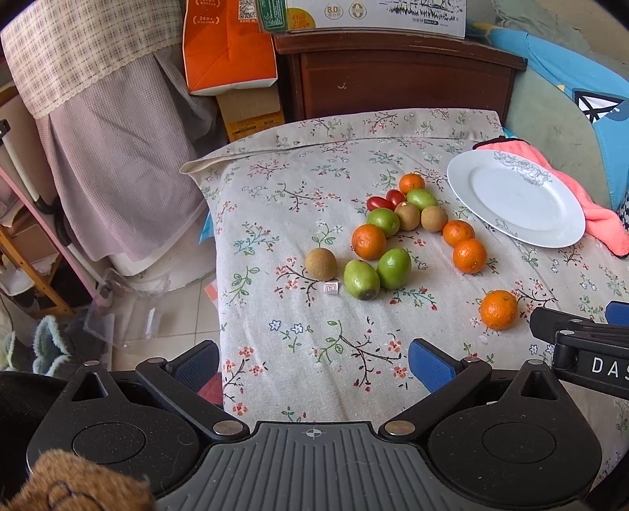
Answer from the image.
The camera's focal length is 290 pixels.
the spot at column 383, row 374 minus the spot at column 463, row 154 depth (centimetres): -16
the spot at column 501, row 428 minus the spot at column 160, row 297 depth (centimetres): -60
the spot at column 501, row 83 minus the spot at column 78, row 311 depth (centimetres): -16
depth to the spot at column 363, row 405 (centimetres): 19
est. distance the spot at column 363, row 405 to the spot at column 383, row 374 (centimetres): 3
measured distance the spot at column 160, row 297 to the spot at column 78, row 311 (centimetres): 26
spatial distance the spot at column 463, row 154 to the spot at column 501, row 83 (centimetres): 28
